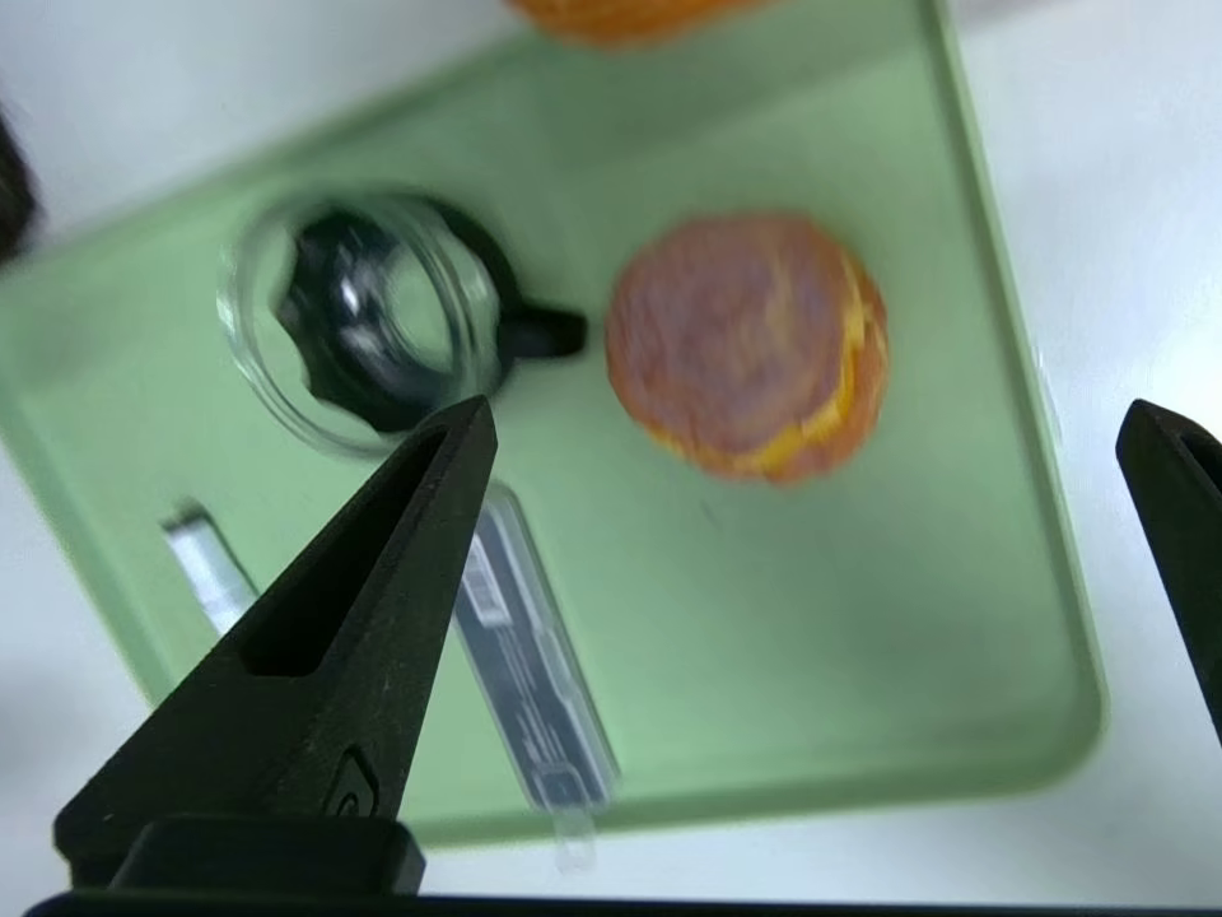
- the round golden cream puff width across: 3 inches.
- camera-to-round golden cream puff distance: 8 inches.
